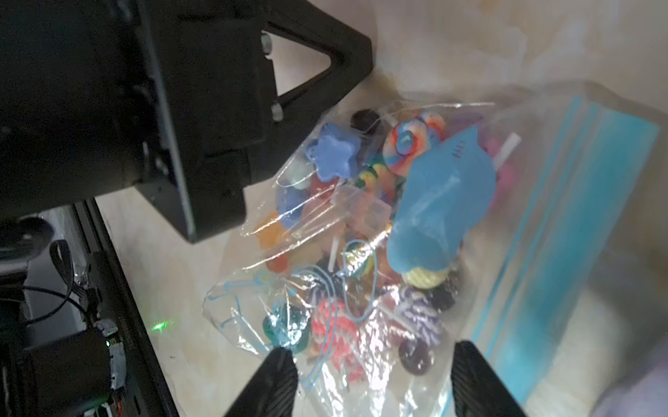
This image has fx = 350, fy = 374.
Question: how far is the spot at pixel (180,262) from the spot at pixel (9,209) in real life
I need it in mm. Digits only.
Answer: 213

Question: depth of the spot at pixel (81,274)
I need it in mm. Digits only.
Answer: 408

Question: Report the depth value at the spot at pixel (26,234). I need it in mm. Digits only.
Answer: 100

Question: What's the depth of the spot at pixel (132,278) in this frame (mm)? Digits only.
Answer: 358

